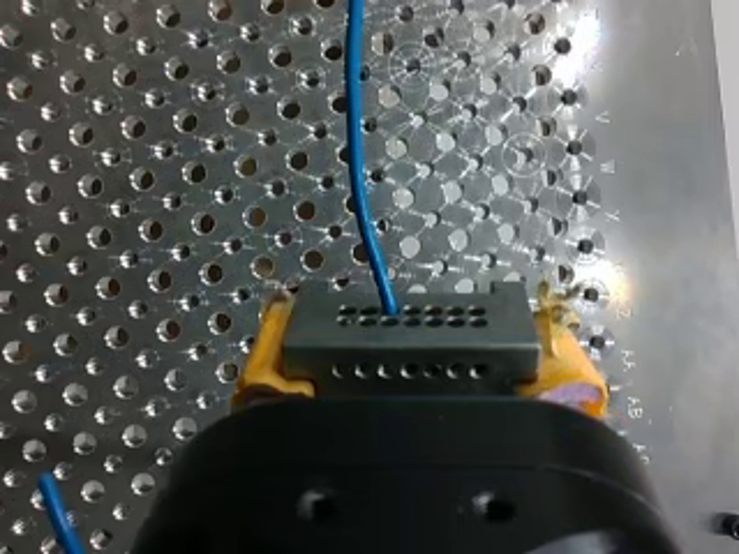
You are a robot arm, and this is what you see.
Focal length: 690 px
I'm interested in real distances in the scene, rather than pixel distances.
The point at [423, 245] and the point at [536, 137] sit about 6.3 cm from each other.
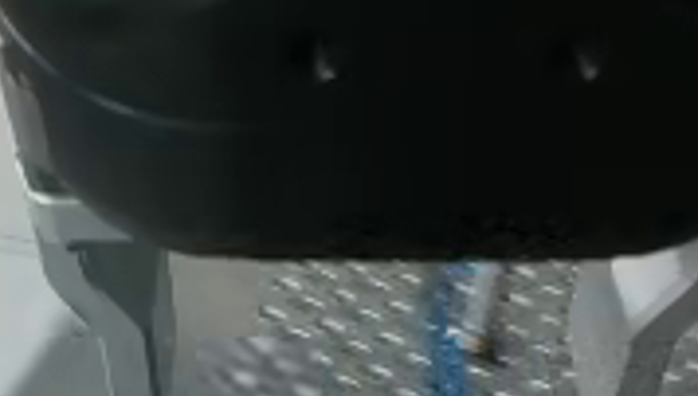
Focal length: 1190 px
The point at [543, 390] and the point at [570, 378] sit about 1.2 cm from each other.
